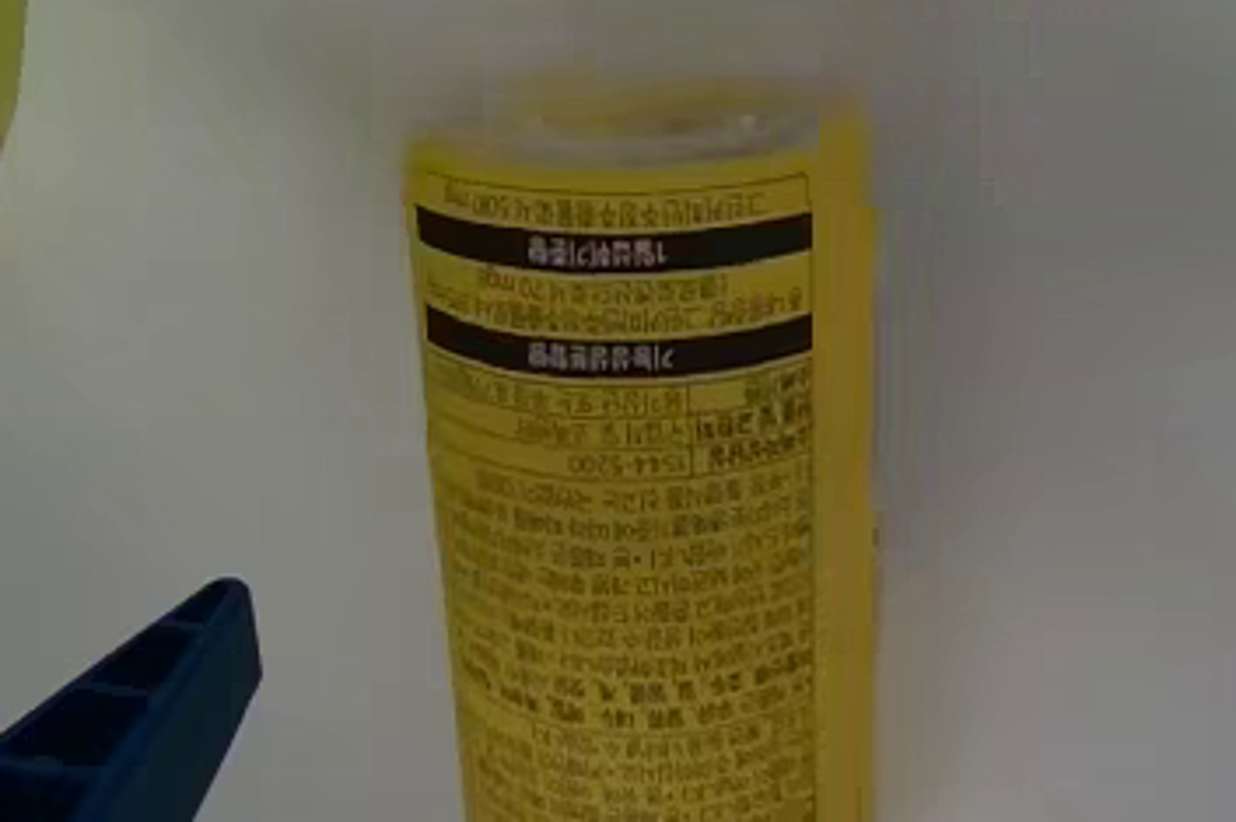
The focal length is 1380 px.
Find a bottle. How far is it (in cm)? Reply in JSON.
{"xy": [649, 390], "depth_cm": 16.1}
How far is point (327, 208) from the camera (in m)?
0.244
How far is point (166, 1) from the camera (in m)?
0.244
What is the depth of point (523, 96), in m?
0.224
